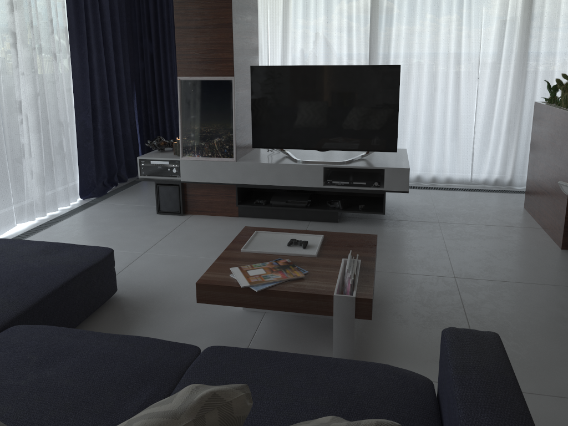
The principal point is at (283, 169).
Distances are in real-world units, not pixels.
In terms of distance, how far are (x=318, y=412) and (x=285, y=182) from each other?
8.82ft

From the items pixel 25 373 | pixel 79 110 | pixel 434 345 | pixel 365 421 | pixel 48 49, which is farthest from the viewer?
pixel 79 110

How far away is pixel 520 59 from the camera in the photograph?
16.0 ft

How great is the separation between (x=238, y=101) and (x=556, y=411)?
3.06 m

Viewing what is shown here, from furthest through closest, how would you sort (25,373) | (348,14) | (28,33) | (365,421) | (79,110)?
1. (348,14)
2. (79,110)
3. (28,33)
4. (25,373)
5. (365,421)

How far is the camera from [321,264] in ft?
8.01

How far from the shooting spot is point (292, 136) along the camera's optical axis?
13.7 ft

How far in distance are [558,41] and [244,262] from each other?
4088 mm

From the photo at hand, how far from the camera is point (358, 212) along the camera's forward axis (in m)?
3.98

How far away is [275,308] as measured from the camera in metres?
2.19

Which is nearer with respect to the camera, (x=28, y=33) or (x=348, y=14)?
(x=28, y=33)

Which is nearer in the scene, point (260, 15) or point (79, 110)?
point (79, 110)

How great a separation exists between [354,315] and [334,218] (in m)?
1.99

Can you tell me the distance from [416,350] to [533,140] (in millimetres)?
2720

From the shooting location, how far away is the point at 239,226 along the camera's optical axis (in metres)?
4.03

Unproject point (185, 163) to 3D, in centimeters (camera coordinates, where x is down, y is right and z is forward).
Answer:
(-5, -84, 420)

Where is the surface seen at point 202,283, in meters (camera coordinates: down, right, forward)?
(0.52, -0.37, 2.24)

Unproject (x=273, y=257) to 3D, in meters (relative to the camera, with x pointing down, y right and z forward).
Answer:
(0.46, -0.05, 2.53)

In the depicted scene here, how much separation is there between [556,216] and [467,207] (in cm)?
94

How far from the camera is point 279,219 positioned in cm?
419

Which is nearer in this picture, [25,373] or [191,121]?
[25,373]

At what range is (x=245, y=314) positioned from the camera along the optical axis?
2.64 metres

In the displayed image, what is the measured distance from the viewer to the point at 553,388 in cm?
203
